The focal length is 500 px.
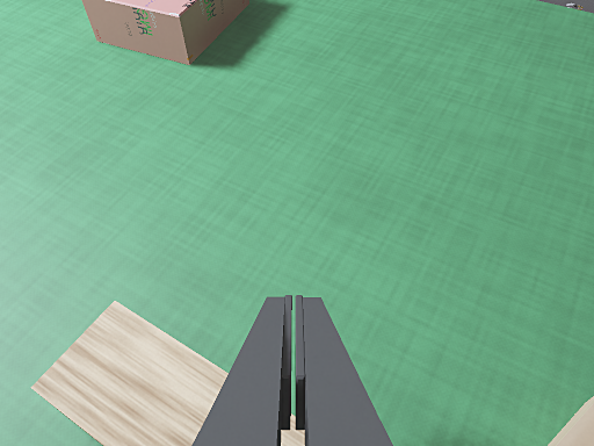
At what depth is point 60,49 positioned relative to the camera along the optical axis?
0.305 metres

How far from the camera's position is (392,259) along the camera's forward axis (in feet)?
0.667

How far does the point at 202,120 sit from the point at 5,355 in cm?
14.1

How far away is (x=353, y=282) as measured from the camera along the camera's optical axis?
197mm

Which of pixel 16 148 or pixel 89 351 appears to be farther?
pixel 16 148

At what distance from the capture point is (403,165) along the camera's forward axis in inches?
9.31

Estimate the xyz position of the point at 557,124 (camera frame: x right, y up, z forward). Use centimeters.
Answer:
(13.2, 4.9, 25.2)

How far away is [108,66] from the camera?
292 millimetres

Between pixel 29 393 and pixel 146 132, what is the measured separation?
134 millimetres

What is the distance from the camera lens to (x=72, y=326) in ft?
0.617

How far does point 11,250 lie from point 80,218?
3.0 cm

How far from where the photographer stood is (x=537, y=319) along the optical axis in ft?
0.608

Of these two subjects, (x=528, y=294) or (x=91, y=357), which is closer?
(x=91, y=357)

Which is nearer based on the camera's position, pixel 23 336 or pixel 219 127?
pixel 23 336

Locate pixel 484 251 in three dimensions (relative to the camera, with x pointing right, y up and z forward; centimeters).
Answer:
(7.7, -1.2, 20.5)

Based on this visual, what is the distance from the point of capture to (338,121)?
25.7cm

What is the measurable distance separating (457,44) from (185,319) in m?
0.227
